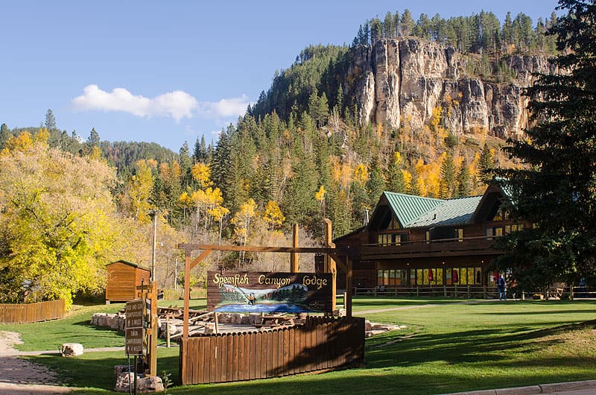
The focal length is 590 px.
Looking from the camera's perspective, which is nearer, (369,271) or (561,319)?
(561,319)

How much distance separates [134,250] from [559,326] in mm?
41026

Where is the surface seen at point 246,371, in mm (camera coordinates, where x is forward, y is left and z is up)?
(15359, 1339, -4498)

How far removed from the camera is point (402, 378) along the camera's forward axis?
46.1 feet

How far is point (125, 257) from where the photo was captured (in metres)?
50.0

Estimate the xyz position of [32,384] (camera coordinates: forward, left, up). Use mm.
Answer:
(15031, 6721, -4741)

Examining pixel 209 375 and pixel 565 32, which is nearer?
pixel 209 375

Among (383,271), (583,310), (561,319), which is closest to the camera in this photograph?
(561,319)

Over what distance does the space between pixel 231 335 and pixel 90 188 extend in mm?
32940

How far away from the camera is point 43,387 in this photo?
1455cm

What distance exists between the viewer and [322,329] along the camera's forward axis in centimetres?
1659

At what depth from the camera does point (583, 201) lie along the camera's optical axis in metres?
16.2

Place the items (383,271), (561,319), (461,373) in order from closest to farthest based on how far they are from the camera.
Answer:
(461,373) → (561,319) → (383,271)

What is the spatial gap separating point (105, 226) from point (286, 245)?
1431 inches

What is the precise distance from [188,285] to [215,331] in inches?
346

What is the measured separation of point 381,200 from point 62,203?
29.5 metres

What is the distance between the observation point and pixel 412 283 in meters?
54.2

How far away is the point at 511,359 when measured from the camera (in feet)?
50.3

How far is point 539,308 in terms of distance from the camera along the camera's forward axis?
29.4 metres

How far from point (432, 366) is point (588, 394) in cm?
449

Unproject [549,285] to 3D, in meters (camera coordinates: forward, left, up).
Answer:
(16.28, -6.89, -2.40)

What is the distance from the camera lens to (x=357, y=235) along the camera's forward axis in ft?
197

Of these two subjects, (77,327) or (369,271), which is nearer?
(77,327)
